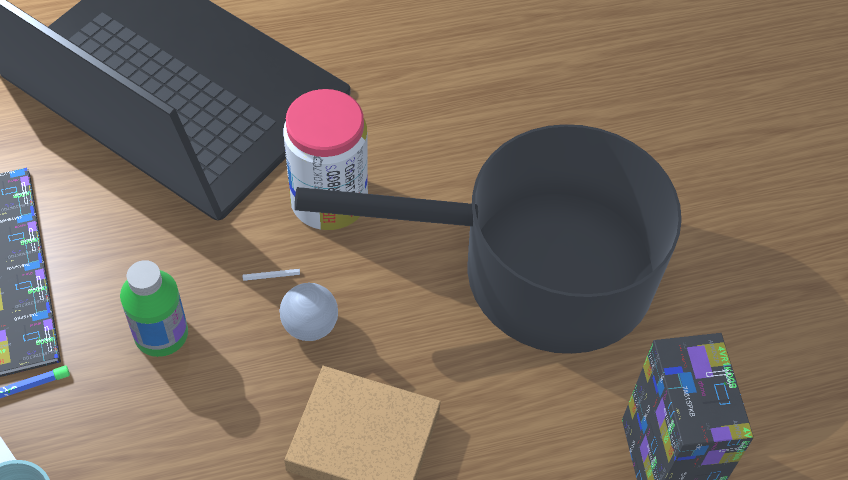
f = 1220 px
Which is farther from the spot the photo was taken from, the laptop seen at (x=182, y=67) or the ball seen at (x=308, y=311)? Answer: laptop
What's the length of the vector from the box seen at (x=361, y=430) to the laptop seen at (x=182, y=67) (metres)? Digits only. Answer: 0.50
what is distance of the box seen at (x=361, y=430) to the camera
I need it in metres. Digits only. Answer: 1.12
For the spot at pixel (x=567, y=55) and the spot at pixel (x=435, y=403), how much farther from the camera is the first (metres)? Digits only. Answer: 0.28
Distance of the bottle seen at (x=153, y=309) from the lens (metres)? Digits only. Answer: 1.12
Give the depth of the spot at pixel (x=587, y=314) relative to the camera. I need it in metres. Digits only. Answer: 1.14
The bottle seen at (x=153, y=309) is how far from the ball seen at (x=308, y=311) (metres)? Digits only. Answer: 0.14
